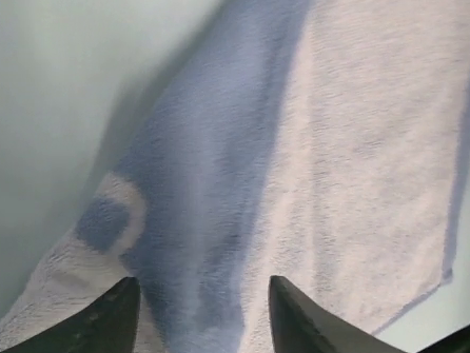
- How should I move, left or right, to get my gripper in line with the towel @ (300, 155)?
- Right
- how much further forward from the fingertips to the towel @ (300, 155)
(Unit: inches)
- Around 2.9 in
